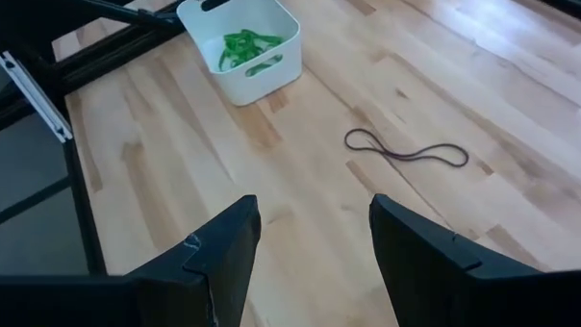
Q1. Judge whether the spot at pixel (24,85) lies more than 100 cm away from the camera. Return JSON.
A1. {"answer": false}

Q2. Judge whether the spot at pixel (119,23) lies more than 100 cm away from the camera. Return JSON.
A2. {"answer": false}

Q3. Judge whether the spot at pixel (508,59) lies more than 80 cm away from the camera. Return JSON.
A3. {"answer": false}

